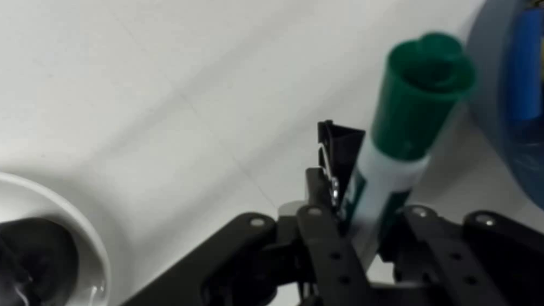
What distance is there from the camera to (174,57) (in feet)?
0.674

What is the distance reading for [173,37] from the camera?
202 mm

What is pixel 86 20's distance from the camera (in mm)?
191

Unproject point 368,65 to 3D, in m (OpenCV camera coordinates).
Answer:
(0.056, -0.051, 0.230)

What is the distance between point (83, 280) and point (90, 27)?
0.442ft

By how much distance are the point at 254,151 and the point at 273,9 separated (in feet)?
0.260

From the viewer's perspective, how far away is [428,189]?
268 mm

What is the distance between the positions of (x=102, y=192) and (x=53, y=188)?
0.024m

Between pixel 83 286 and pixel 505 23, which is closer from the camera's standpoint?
pixel 505 23

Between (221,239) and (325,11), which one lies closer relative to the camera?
(221,239)

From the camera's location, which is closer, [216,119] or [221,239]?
[221,239]

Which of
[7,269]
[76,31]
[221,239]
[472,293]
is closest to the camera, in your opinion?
[472,293]

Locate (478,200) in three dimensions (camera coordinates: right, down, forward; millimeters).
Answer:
(145, 33, 281)

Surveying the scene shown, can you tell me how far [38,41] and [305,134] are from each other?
146mm

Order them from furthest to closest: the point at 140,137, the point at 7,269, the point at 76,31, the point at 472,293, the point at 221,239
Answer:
1. the point at 140,137
2. the point at 76,31
3. the point at 7,269
4. the point at 221,239
5. the point at 472,293

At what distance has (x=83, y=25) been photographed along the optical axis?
19.2 centimetres

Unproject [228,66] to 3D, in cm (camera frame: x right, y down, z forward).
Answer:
(-2.3, -4.6, 21.3)

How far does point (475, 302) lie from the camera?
0.263 feet

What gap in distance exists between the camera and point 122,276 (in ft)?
0.777

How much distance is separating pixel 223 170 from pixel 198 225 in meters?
0.037

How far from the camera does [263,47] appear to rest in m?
0.214

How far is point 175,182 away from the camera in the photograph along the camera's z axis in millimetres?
226

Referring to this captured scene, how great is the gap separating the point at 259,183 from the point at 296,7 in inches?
4.02
